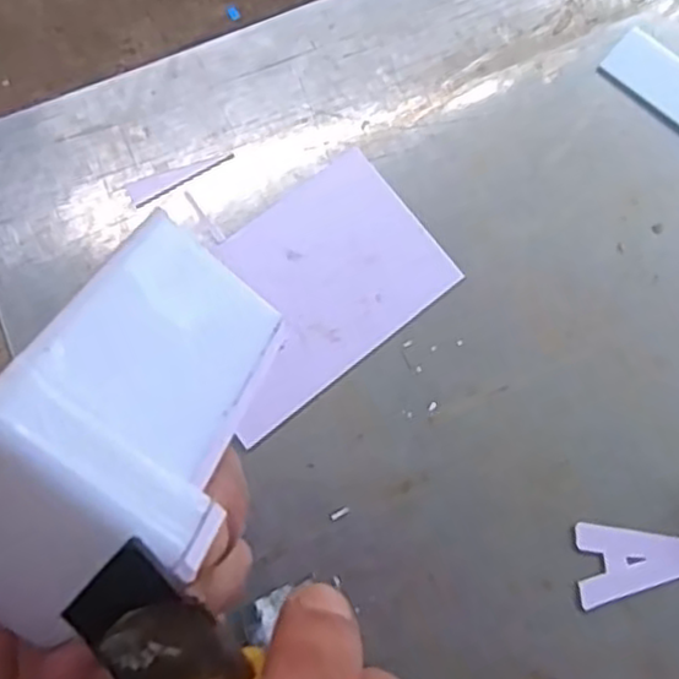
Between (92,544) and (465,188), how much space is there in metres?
0.557

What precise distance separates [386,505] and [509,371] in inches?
5.34

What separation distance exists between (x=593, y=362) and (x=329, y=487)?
0.222 meters

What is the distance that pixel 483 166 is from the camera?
65.5 cm

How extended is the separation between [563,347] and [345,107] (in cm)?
26.8

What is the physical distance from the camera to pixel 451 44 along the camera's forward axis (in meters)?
0.680

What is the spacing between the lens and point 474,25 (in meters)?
0.680

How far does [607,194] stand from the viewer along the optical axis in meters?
0.644

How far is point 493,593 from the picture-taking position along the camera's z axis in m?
0.590

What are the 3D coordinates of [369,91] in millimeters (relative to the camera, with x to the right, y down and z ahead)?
(28, -211, 682)

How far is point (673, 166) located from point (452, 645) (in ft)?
1.339

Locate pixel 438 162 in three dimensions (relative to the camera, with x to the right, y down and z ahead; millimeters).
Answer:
(83, -147, 661)

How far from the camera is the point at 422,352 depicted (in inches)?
24.86

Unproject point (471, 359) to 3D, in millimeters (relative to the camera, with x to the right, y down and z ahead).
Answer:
(104, 14, 630)

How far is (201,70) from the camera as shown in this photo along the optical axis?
692mm

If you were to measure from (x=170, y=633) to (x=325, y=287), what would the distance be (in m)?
0.506

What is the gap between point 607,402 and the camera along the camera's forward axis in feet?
2.020

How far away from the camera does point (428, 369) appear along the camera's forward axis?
63.0 cm
